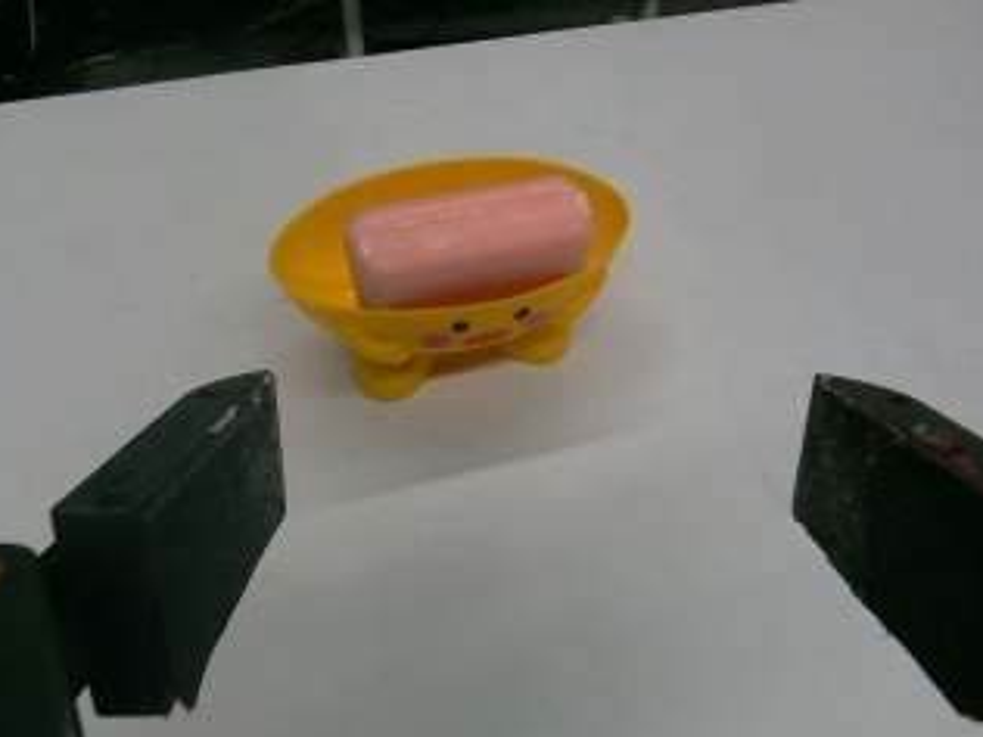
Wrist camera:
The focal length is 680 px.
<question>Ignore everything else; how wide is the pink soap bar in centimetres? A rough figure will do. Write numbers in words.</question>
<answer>Three centimetres</answer>
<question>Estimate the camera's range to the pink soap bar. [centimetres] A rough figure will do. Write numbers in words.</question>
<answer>Twenty centimetres</answer>
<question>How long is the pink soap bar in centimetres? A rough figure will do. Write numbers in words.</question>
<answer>Eight centimetres</answer>
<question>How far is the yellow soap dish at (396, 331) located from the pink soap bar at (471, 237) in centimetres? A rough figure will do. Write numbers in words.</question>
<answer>Four centimetres</answer>
